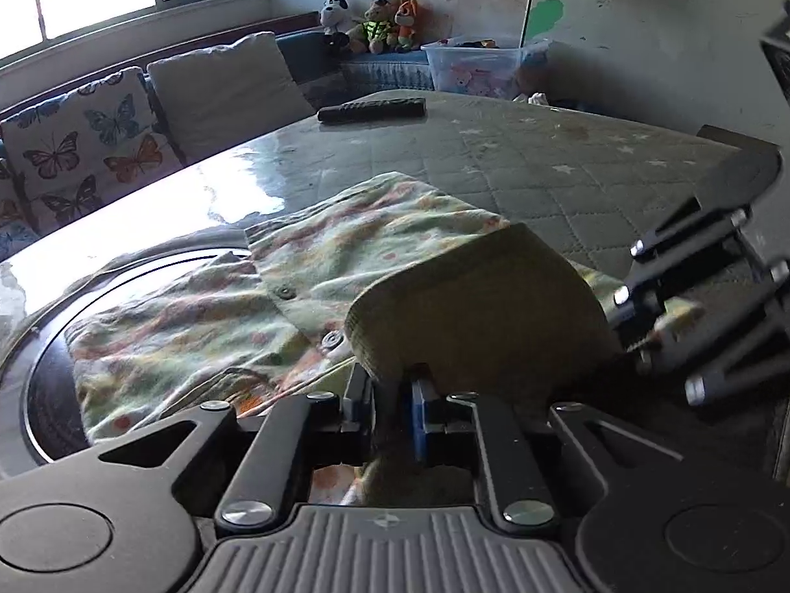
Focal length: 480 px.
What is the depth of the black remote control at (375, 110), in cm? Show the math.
Physical size ≈ 16.6 cm
Opposite edges: (317, 115), (425, 106)
Apparent size = √((425 − 317)² + (115 − 106)²) = 108 px
Depth = focal length × physical size / apparent size = 480 × 16.6 / 108 = 73.8 cm
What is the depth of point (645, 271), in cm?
19.3
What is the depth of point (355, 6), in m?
2.24
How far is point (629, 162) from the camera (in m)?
0.46
